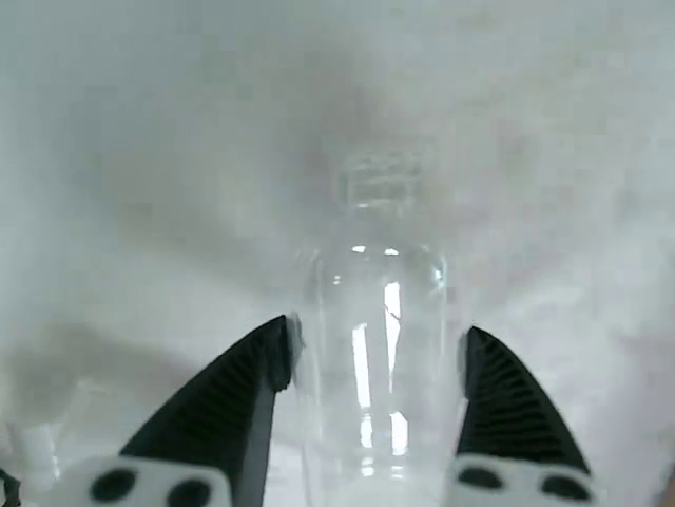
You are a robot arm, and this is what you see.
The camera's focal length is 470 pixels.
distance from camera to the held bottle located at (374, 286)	13.0 centimetres
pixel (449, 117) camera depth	11.1 centimetres
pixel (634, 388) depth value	14.6 centimetres
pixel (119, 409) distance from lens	14.7 centimetres
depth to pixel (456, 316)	13.4 centimetres
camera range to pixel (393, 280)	12.9 centimetres
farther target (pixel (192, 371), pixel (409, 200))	Pixel (192, 371)
